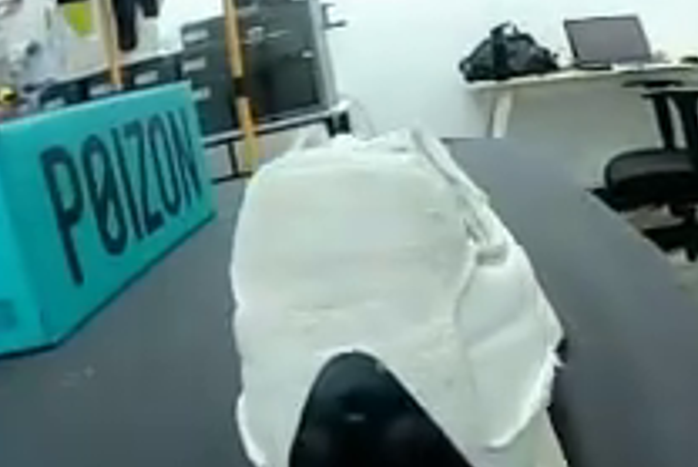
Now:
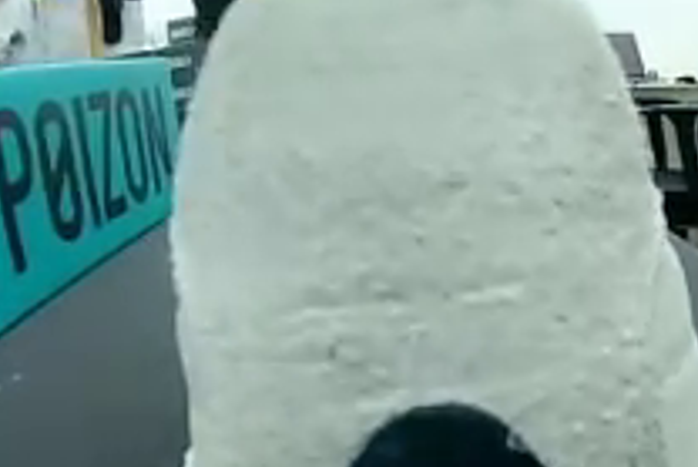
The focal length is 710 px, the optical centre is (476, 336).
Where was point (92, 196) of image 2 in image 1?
[133, 213]
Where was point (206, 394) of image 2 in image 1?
[261, 366]
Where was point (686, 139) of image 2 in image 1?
[690, 120]
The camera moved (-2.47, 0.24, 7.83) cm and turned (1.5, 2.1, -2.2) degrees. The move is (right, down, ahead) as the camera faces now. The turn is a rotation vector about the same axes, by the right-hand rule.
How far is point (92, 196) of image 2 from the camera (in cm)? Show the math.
In image 1: (133, 213)
Lens distortion: too large to triangulate
Depth by eye ≈ 47.9 cm
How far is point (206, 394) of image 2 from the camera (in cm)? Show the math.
In image 1: (261, 366)
Lens distortion: too large to triangulate
Depth by eye ≈ 7.2 cm
